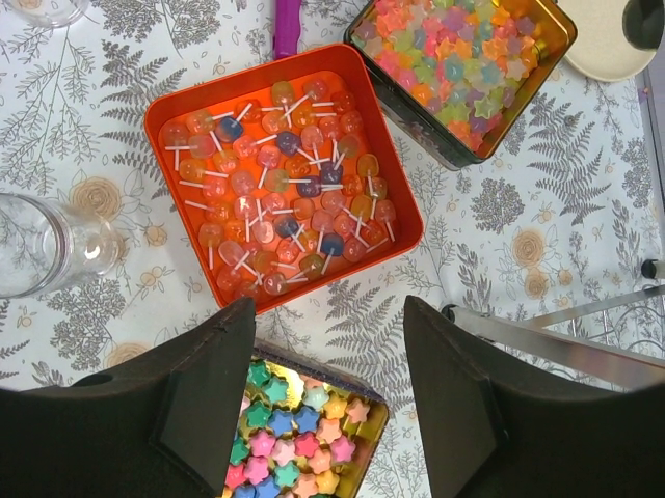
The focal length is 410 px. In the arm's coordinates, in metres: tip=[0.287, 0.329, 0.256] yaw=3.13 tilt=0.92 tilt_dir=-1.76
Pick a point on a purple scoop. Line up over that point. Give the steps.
Purple scoop: at (287, 16)
Where the gripper would land: (276, 280)
Error right in the picture: about 0.007 m
Error up in the picture: about 0.242 m
Picture right, in the arm's axes = (cos(yaw), sin(yaw)) = (cos(3.13), sin(3.13)) = (-1.000, 0.012)
Picture up, in the arm's axes = (-sin(yaw), cos(yaw)) = (-0.012, -1.000)
Move = error right * picture right + error up * picture up = 0.007 * (-1.000, 0.012) + 0.242 * (-0.012, -1.000) = (-0.010, -0.242) m
New position = tip + move = (0.287, 0.329) + (-0.010, -0.242) = (0.277, 0.087) m
Distance to move = sqrt((-0.010)^2 + (-0.242)^2) = 0.242 m
Lined up to begin with (within 0.02 m)? 0.242 >= 0.02, so no
